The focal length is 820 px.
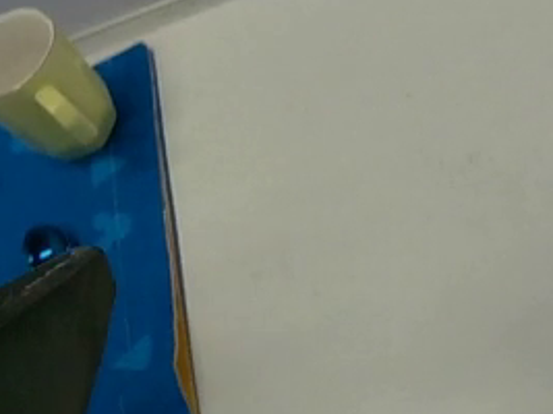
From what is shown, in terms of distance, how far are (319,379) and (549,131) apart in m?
0.225

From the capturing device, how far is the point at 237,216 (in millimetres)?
603

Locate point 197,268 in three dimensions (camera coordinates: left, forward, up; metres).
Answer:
(0.055, 0.595, -0.043)

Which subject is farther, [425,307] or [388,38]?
[388,38]

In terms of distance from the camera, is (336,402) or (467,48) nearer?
(336,402)

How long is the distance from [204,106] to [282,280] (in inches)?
6.91

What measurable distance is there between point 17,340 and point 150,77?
1.966ft

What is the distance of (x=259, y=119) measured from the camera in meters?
0.637

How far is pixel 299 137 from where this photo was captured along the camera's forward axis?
24.23 inches

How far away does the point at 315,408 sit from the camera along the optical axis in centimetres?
51.4

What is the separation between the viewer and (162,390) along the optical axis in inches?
21.98

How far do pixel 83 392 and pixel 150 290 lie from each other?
462 mm

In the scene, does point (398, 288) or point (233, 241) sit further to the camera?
point (233, 241)

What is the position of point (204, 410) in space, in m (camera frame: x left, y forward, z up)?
(0.046, 0.542, -0.131)

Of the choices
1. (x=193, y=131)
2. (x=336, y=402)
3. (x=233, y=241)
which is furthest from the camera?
(x=193, y=131)

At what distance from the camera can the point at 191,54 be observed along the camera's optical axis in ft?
2.285

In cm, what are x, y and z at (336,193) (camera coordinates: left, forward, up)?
(-4.3, 58.1, 1.0)

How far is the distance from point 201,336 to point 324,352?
8.9cm

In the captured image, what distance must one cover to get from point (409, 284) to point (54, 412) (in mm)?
418

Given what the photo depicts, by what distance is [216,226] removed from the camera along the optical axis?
0.605 m

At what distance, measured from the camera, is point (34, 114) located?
1.997ft

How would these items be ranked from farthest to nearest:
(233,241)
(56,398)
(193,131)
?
(193,131) > (233,241) > (56,398)

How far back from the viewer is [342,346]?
0.526m
